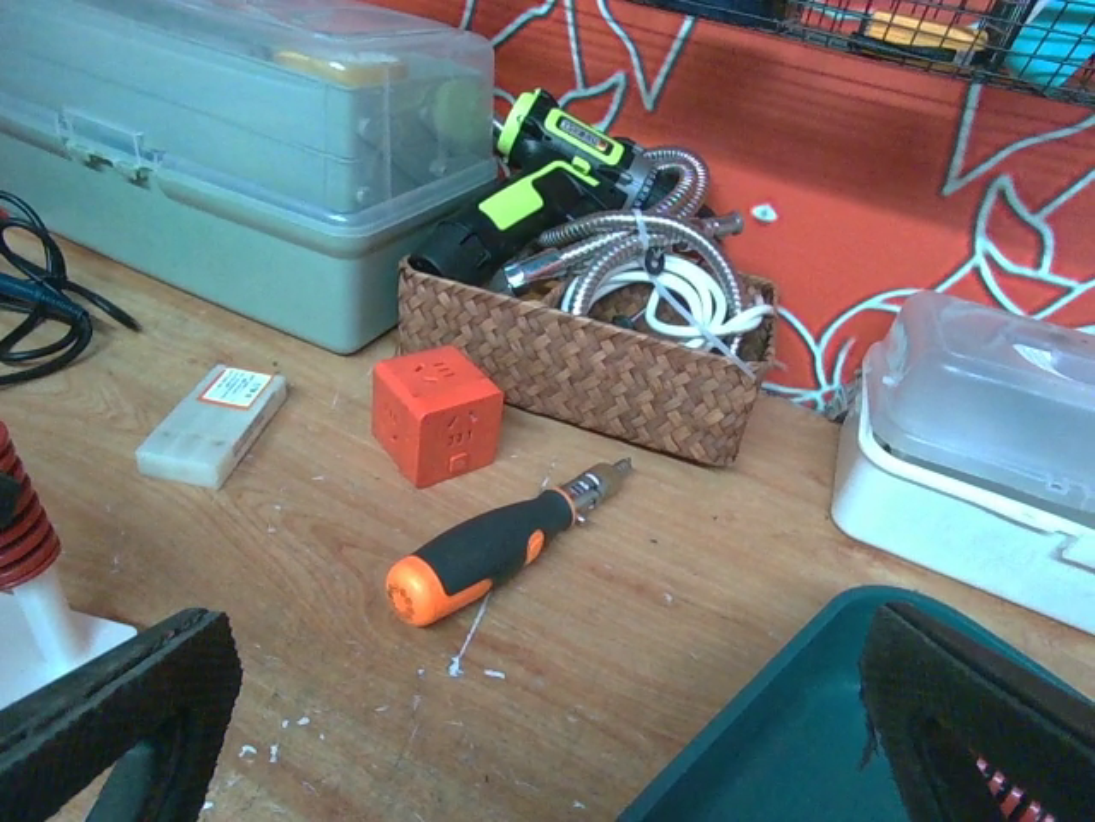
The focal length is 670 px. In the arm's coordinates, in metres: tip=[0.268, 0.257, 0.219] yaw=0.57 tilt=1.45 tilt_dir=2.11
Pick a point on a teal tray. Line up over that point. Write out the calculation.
Teal tray: pixel (781, 752)
Where the gripper would land: below the picture
Offset right in the picture ~ 0.142 m
Offset up in the picture ~ 0.104 m
Picture right, in the arm's axes = (cos(yaw), sin(yaw)) = (cos(0.57), sin(0.57)) = (0.842, 0.540)
Picture up, in the arm's axes = (-sin(yaw), cos(yaw)) = (-0.540, 0.842)
Move = offset right * picture right + offset up * picture up = 0.142 * (0.842, 0.540) + 0.104 * (-0.540, 0.842) = (0.063, 0.164) m
New position = tip + move = (0.268, 0.257) + (0.063, 0.164) = (0.331, 0.421) m
Length of the move = sqrt(0.063**2 + 0.164**2) = 0.176 m
Already lined up (within 0.02 m)? 0.176 >= 0.02, so no
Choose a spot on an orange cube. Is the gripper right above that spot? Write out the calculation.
Orange cube: pixel (435, 403)
Where the gripper would land: below the picture
Offset right in the picture ~ -0.044 m
Offset up in the picture ~ 0.257 m
Picture right, in the arm's axes = (cos(yaw), sin(yaw)) = (cos(0.57), sin(0.57)) = (0.842, 0.540)
Picture up, in the arm's axes = (-sin(yaw), cos(yaw)) = (-0.540, 0.842)
Move = offset right * picture right + offset up * picture up = -0.044 * (0.842, 0.540) + 0.257 * (-0.540, 0.842) = (-0.176, 0.193) m
New position = tip + move = (0.268, 0.257) + (-0.176, 0.193) = (0.092, 0.450) m
Length of the move = sqrt((-0.176)**2 + 0.193**2) = 0.261 m
Lined up (within 0.02 m)? 0.261 >= 0.02, so no
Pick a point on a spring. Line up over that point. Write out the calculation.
Spring: pixel (28, 538)
Where the gripper would land: below the picture
Offset right in the picture ~ -0.158 m
Offset up in the picture ~ 0.093 m
Picture right, in the arm's axes = (cos(yaw), sin(yaw)) = (cos(0.57), sin(0.57)) = (0.842, 0.540)
Picture up, in the arm's axes = (-sin(yaw), cos(yaw)) = (-0.540, 0.842)
Move = offset right * picture right + offset up * picture up = -0.158 * (0.842, 0.540) + 0.093 * (-0.540, 0.842) = (-0.183, -0.007) m
New position = tip + move = (0.268, 0.257) + (-0.183, -0.007) = (0.085, 0.250) m
Length of the move = sqrt((-0.183)**2 + (-0.007)**2) = 0.183 m
Already lined up (within 0.02 m)? 0.183 >= 0.02, so no
